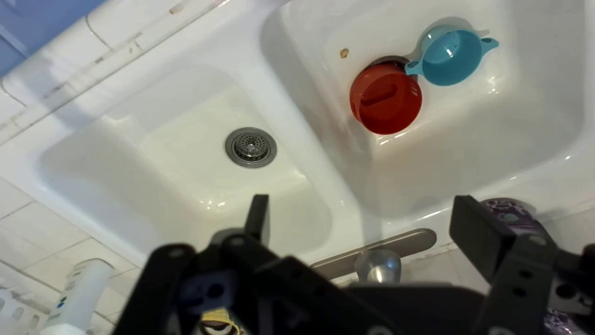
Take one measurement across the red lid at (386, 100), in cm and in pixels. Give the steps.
Physical span ~ 13.7 cm
Opposite edges: (358, 74), (411, 123)
Span in the image = sqrt((411 - 358)**2 + (123 - 74)**2) = 72 px
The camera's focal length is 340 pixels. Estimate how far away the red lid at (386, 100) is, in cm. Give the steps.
Depth = focal length * physical span / span in the image = 340 * 13.7 / 72 = 64.7 cm
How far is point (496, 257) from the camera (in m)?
0.126
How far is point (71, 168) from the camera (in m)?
0.589
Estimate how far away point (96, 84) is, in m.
0.425
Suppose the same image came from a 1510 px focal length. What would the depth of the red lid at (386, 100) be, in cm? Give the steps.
Depth = focal length * physical span / span in the image = 1510 * 13.7 / 72 = 287.3 cm
